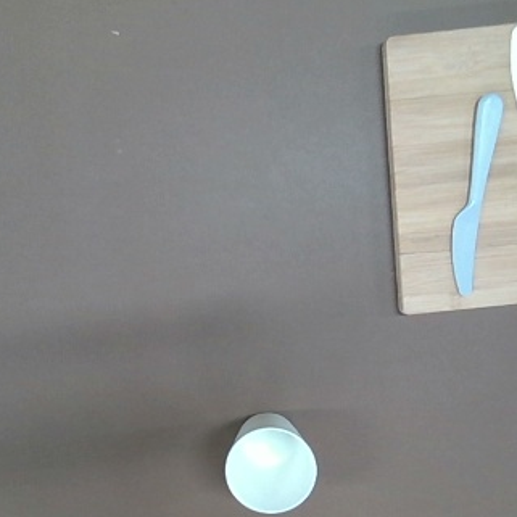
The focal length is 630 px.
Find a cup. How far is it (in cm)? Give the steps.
Location: (269, 466)
Endpoints: (237, 435), (302, 500)
Size in pixels = sqrt((302 - 237)^2 + (500 - 435)^2) = 92 px
Real size: about 7.8 cm
Distance = focal length * real size / size in pixels = 630 * 7.8 / 92 = 53.4 cm
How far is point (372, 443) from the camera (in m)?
0.606
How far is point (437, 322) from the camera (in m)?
0.585
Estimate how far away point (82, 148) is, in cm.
55.3
